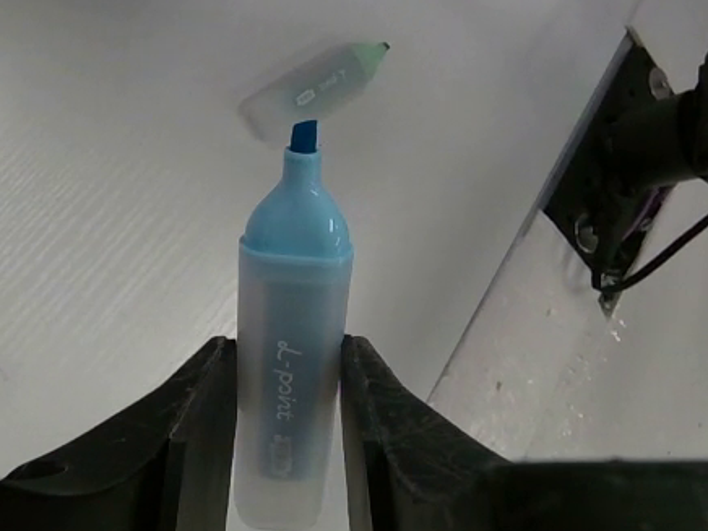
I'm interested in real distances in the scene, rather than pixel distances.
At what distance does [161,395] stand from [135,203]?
20.5 centimetres

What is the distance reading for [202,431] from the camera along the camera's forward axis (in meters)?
0.095

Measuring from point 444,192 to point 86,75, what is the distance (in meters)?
0.220

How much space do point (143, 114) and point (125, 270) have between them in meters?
0.075

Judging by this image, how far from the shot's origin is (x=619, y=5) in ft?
1.786

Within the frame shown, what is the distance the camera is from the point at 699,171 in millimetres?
432

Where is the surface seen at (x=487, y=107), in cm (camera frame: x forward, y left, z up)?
(43.6, -9.0, 10.6)

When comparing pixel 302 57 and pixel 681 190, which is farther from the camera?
pixel 681 190

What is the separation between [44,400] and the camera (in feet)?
0.842

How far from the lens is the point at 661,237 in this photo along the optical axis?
541 millimetres

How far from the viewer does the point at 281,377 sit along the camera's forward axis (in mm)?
142

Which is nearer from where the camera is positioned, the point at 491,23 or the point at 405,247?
the point at 405,247

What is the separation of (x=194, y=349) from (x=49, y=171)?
0.103 metres

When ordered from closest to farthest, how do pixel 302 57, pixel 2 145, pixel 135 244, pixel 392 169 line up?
pixel 2 145 → pixel 135 244 → pixel 302 57 → pixel 392 169

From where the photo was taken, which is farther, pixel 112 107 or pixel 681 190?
pixel 681 190

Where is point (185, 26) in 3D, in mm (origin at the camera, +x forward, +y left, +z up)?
(312, 84, 118)

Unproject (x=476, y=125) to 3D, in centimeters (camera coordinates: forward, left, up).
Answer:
(42.8, -8.1, 9.2)

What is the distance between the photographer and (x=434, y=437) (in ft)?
0.282

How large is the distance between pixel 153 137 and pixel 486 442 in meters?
0.268

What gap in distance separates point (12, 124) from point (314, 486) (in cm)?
20.5

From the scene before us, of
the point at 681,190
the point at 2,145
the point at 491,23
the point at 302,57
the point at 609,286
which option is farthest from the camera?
the point at 681,190

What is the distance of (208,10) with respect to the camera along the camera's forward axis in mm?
320

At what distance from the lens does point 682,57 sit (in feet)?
1.917
